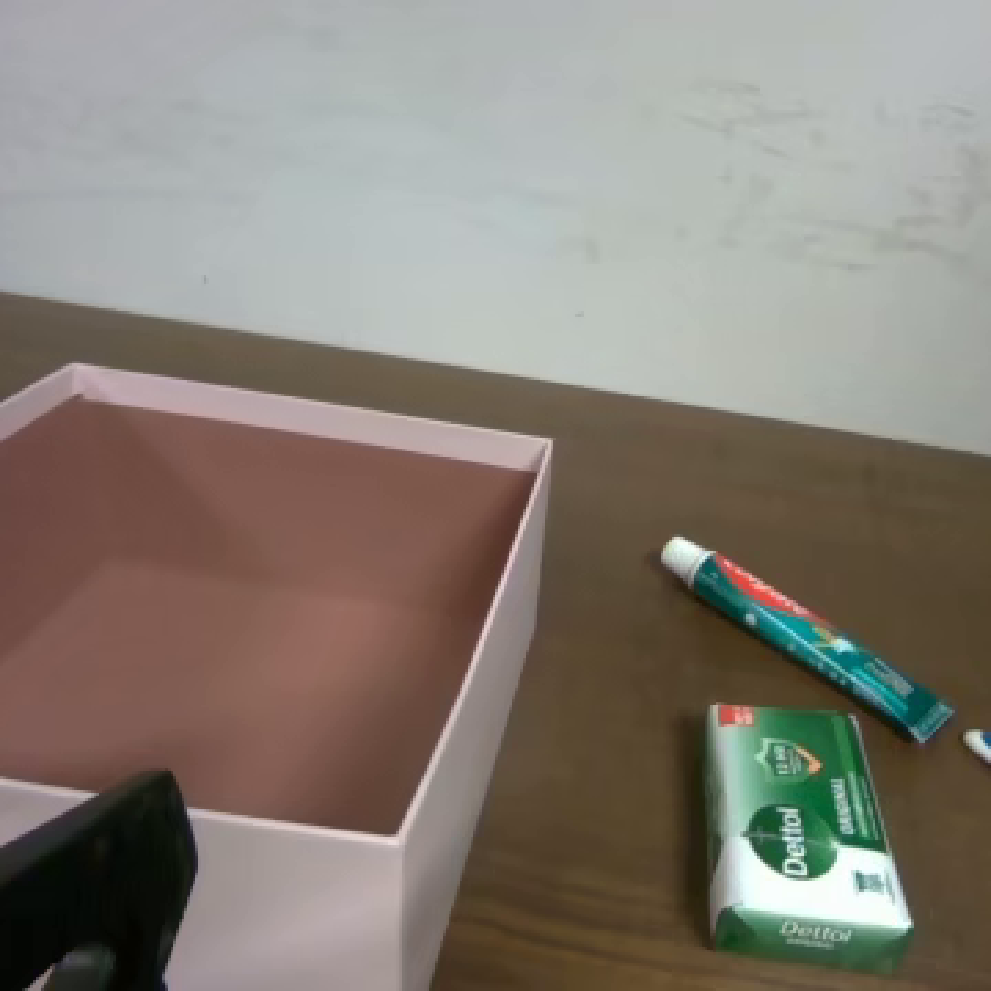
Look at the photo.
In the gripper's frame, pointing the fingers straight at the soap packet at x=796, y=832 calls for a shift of 54 mm to the right and 140 mm down.
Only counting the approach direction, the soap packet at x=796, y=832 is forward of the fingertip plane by 136 mm.
